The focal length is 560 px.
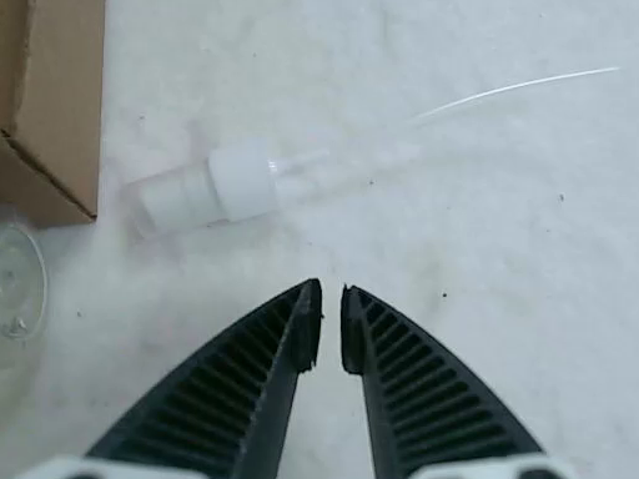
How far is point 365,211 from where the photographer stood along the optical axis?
0.625ft

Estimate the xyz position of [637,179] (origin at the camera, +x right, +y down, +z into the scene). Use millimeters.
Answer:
(113, -22, 194)

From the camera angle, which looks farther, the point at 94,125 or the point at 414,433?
the point at 94,125

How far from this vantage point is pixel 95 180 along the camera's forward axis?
0.632ft

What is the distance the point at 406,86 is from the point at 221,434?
0.15 metres

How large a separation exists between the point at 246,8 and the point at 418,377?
173mm

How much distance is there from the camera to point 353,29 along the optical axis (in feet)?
0.71

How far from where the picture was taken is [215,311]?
18.0 cm

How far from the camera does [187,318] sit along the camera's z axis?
0.588ft

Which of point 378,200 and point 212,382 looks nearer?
point 212,382

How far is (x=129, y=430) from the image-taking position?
9.1 cm

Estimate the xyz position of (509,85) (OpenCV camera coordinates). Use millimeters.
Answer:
(72, -58, 208)

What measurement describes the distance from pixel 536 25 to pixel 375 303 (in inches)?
6.00

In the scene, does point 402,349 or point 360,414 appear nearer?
point 402,349

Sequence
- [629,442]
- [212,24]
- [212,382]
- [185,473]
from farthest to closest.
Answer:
1. [212,24]
2. [629,442]
3. [212,382]
4. [185,473]

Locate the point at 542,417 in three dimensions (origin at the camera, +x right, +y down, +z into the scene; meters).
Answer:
(0.067, 0.054, 0.167)

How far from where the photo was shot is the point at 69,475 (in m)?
0.08

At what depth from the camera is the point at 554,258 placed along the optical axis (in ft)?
0.60

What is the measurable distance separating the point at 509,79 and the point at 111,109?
146 mm

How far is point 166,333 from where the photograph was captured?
7.00 inches

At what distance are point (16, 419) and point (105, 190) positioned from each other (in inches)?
2.96

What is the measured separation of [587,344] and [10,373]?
0.18 m

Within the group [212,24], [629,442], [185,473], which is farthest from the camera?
[212,24]
